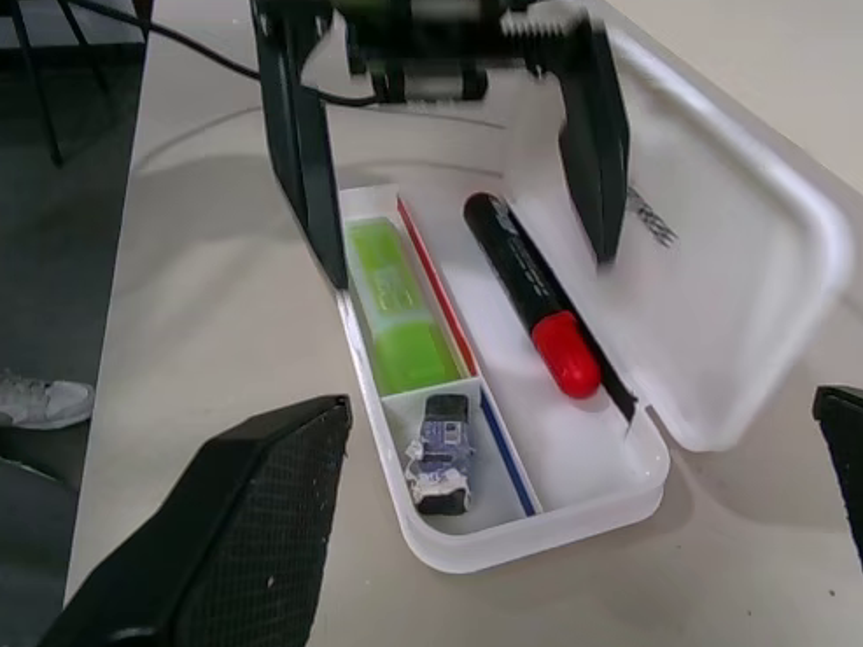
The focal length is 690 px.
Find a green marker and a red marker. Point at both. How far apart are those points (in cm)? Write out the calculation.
Green marker: at (384, 294), depth ≈ 20.3 cm
Red marker: at (547, 317), depth ≈ 20.6 cm
Offset in the image plane ≈ 4.8 cm
Depth offset = 20.6 − 20.3 = 0.3 cm
Distance = √(offset in the image plane² + depth offset²) = √(4.8² + 0.3²) = 4.8 cm
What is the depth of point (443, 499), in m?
0.16
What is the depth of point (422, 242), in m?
0.22
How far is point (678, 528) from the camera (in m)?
0.17
